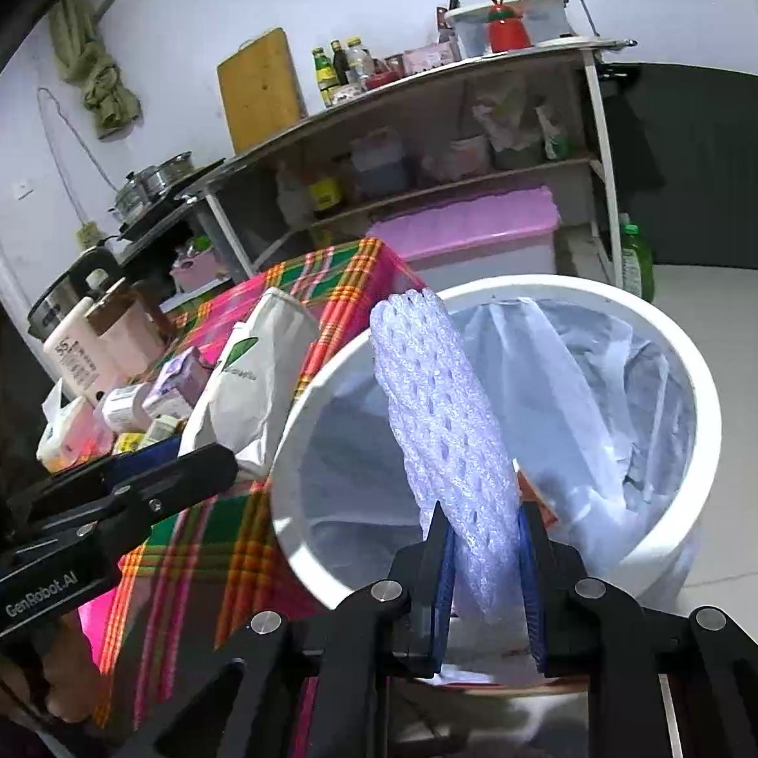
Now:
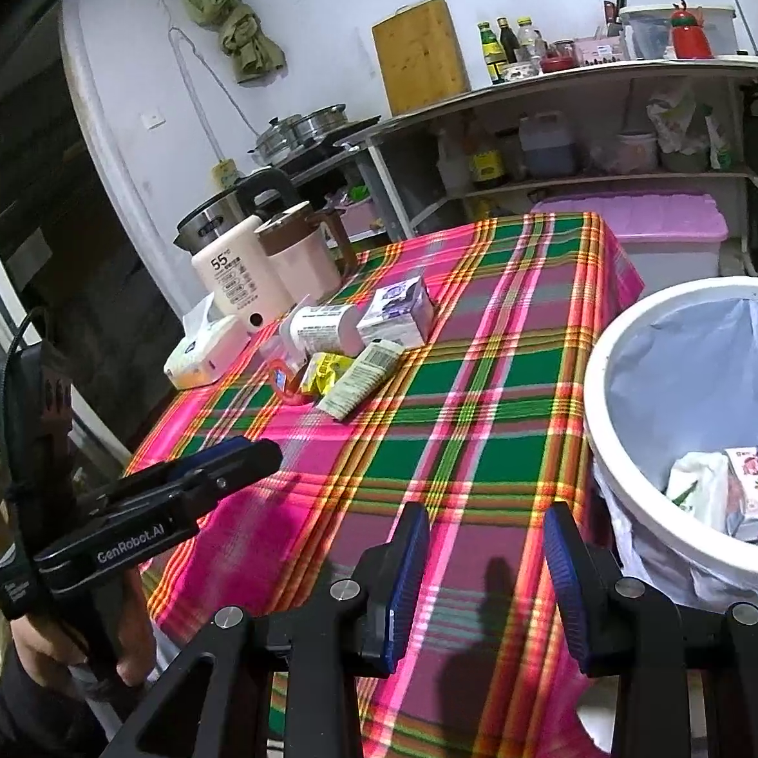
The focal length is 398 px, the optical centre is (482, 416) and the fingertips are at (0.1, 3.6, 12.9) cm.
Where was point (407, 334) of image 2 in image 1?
[179, 407]
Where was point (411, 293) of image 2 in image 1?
[184, 365]
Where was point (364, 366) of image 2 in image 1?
[149, 443]
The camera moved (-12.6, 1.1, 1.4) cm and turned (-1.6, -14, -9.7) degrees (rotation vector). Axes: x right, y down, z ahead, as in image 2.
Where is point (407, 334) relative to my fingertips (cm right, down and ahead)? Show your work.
Same point in image 1: (179, 407)
Lens distortion: too large to triangulate
Estimated depth ≈ 32.0 cm
Right of the camera ≈ -6.2 cm
Down from the camera ≈ -6.7 cm
From the fingertips = (right, down, depth) − fingertips = (-6.2, -6.7, 32.0) − (0.1, 3.6, 12.9) = (-6.3, -10.3, 19.1) cm
If I closed now, would that point be between the fingertips? no
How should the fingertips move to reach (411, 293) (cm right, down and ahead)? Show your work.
Same point in image 1: (184, 365)
Lens distortion: too large to triangulate
Estimated depth ≈ 33.3 cm
Right of the camera ≈ -6.2 cm
Down from the camera ≈ -10.8 cm
From the fingertips = (right, down, depth) − fingertips = (-6.2, -10.8, 33.3) − (0.1, 3.6, 12.9) = (-6.3, -14.4, 20.4) cm
If I closed now, would that point be between the fingertips? no
